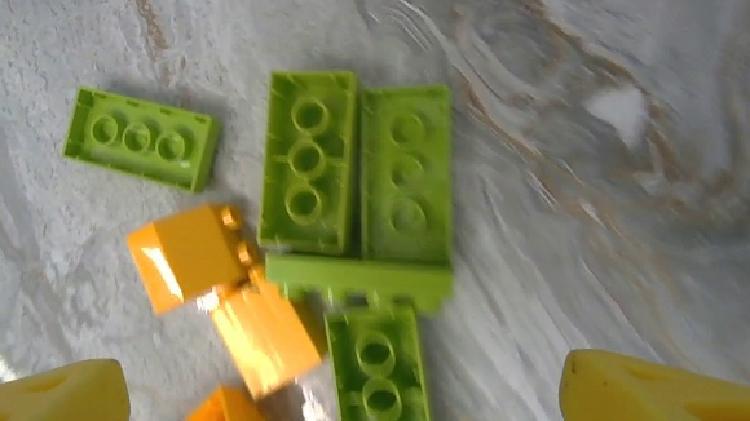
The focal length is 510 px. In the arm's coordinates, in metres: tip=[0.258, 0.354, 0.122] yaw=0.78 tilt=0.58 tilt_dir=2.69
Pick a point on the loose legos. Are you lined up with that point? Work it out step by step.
Loose legos: at (309, 160)
Spot straight below the gripper: (392, 312)
Error right in the picture ≈ -0.029 m
Error up in the picture ≈ 0.054 m
Picture right, in the arm's axes = (cos(yaw), sin(yaw)) = (cos(0.78), sin(0.78)) = (0.711, 0.703)
Picture up, in the arm's axes = (-sin(yaw), cos(yaw)) = (-0.703, 0.711)
Move = error right × picture right + error up × picture up = -0.029 × (0.711, 0.703) + 0.054 × (-0.703, 0.711) = (-0.059, 0.018) m
Goal = tip + move = (0.258, 0.354) + (-0.059, 0.018) = (0.199, 0.372) m
Length of the move = √((-0.059)² + 0.018²) = 0.062 m
Lined up (within 0.02 m)? 0.062 ≥ 0.02, so no
